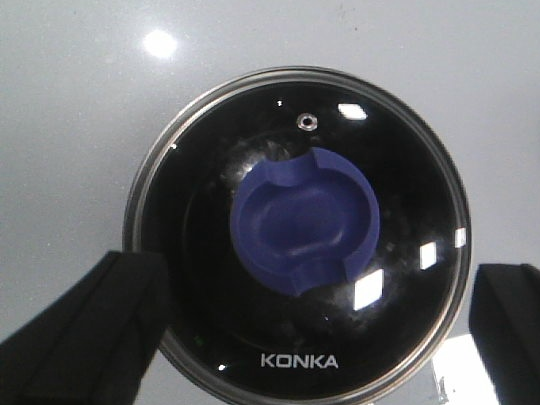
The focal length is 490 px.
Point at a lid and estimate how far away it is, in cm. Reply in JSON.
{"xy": [301, 202], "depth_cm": 20.0}
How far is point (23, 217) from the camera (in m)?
0.317
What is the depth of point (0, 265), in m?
0.311
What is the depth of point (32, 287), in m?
0.311
